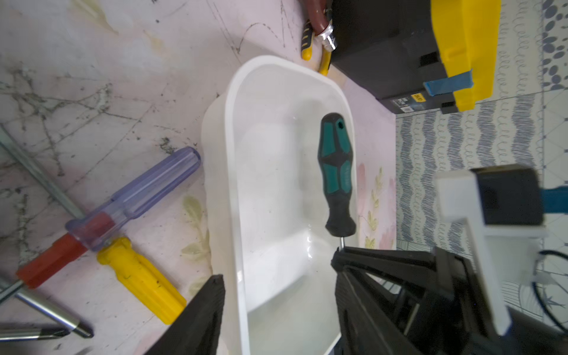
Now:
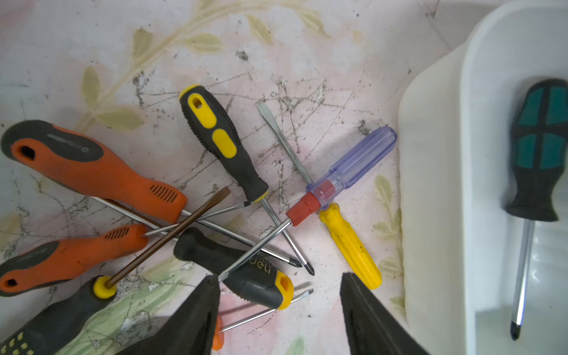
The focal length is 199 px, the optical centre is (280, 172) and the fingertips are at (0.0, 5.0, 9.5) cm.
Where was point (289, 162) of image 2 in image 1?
[39, 190]
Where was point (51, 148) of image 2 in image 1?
out of view
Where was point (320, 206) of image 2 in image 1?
[85, 249]
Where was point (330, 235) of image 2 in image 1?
[117, 277]
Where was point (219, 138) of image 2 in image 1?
out of view
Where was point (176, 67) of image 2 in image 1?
out of view
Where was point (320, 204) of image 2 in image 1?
[86, 247]
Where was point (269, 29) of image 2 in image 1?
out of view
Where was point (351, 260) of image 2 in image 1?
[146, 300]
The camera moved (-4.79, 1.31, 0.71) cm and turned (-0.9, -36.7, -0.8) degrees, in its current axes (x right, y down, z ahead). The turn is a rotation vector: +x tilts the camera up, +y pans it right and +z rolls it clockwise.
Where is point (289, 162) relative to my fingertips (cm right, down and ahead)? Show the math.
Match in image 1: (39, 190)
Lens distortion: small
With the camera's turn undone = (39, 190) rotated by (0.9, 36.7, 0.8) degrees = (231, 180)
Disparity in x = 231 - 289 = -58 px
Pixels from centre = 231 - 280 = -49 px
Depth = (focal length * move right - pixels from centre * move ahead) / disparity = (199 * (-4.79) - (-49) * 0.71) / (-58) = (-953.21 - (-34.79)) / (-58) = -918.42 / (-58) = 15.8 cm
Right of the camera = (x - centre x) * depth / focal length = (289 - 280) * 15.8 / 199 = 0.7 cm
Down from the camera = (y - centre y) * depth / focal length = (162 - 172) * 15.8 / 199 = -0.8 cm
Offset = (right, down, depth) - fingertips = (0.7, -0.8, 15.8) - (0.0, 5.0, 9.5) = (0.7, -5.8, 6.3) cm
Between the fingers? no
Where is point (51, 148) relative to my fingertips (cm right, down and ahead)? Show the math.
Match in image 1: out of view, so can't triangulate
Estimated depth ≈ 11.1 cm
Right of the camera = (x - centre x) * depth / focal length = (51 - 280) * 11.1 / 199 = -12.8 cm
Down from the camera = (y - centre y) * depth / focal length = (148 - 172) * 11.1 / 199 = -1.3 cm
Offset = (right, down, depth) - fingertips = (-12.8, -1.3, 11.1) - (0.0, 5.0, 9.5) = (-12.8, -6.3, 1.6) cm
Between the fingers? no
